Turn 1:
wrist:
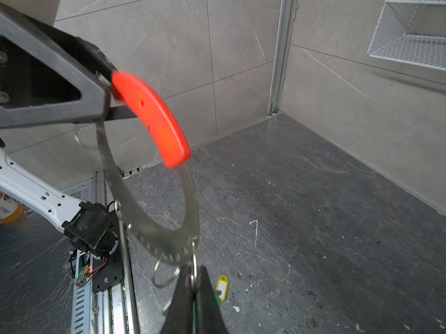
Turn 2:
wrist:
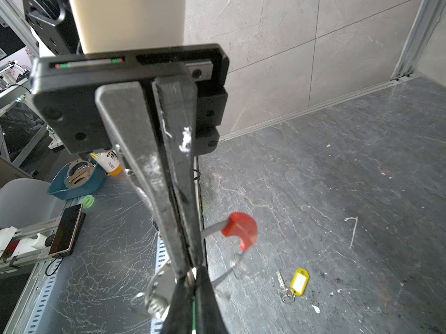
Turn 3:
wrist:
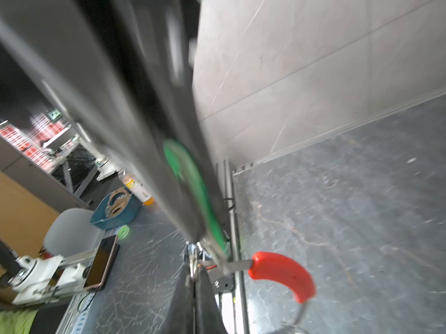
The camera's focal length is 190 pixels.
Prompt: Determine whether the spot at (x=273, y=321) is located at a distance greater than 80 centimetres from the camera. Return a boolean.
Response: false

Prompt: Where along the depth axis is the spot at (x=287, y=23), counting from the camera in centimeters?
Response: In this image, the depth of the spot at (x=287, y=23) is roughly 48.6 centimetres.

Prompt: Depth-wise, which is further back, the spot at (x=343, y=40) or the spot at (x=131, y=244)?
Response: Of the spot at (x=343, y=40) and the spot at (x=131, y=244), the camera is farther from the spot at (x=131, y=244).

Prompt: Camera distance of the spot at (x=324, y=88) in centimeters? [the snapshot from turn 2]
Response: The range from the camera to the spot at (x=324, y=88) is 71.7 centimetres.

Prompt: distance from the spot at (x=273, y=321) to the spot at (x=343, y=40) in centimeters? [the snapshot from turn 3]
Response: The real-world distance between the spot at (x=273, y=321) and the spot at (x=343, y=40) is approximately 60.9 centimetres.

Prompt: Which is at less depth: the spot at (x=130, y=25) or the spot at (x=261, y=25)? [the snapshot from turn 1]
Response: Of the two, the spot at (x=130, y=25) and the spot at (x=261, y=25), the one nearest the camera is the spot at (x=130, y=25).

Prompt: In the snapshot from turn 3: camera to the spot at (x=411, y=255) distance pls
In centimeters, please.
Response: The spot at (x=411, y=255) has a depth from the camera of 33.9 centimetres.

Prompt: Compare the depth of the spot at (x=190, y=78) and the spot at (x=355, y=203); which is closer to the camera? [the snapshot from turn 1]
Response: Between the spot at (x=190, y=78) and the spot at (x=355, y=203), the one closer to the camera is the spot at (x=355, y=203).

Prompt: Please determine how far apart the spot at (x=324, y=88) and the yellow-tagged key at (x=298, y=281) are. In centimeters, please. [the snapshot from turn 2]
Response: The real-world distance between the spot at (x=324, y=88) and the yellow-tagged key at (x=298, y=281) is approximately 60.5 centimetres.

